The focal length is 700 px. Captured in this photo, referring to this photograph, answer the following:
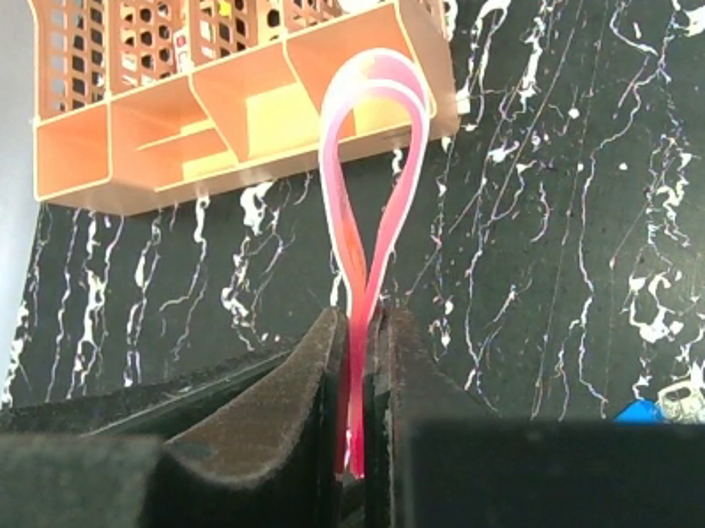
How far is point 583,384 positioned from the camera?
1.398 ft

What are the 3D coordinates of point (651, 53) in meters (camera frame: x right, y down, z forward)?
(0.189, -0.133, 0.422)

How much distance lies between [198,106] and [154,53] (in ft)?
0.268

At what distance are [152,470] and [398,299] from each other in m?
0.462

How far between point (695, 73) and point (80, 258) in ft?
1.764

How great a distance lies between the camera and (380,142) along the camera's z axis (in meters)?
0.488

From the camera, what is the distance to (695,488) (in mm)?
32

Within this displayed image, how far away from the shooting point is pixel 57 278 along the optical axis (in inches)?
26.49

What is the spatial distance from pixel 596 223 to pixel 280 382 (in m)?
0.372

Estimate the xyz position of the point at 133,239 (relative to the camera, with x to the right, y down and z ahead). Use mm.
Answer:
(-193, -22, 628)

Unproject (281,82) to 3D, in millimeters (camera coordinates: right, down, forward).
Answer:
(-52, -136, 519)

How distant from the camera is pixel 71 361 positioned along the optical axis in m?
0.653

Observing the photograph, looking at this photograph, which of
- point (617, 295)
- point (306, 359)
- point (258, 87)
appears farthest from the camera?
point (258, 87)

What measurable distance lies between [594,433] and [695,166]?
0.424 m

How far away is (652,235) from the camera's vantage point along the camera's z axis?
0.413m

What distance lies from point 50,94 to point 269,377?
0.552m

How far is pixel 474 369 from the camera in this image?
1.515ft

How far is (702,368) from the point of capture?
39.3cm

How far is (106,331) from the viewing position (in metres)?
0.634

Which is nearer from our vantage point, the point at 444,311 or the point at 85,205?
the point at 444,311

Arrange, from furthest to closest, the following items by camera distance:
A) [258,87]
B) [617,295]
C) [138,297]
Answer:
[138,297] → [258,87] → [617,295]

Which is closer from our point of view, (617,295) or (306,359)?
(306,359)

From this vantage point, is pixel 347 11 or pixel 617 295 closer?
pixel 617 295
